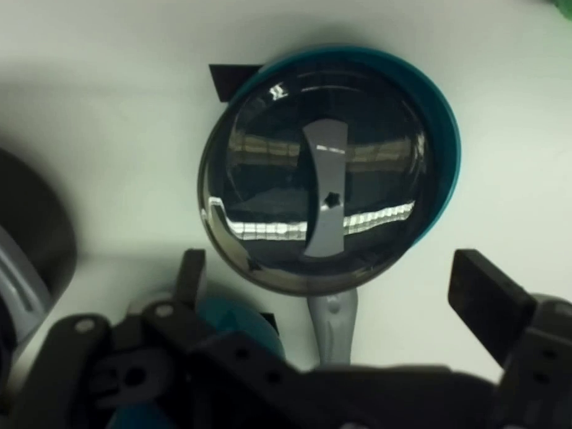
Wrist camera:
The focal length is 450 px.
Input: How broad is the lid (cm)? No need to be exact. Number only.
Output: 12
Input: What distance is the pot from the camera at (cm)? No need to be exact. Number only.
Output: 22
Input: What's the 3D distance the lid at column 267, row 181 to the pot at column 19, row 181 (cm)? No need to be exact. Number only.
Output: 12
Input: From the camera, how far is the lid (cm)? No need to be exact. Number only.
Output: 21
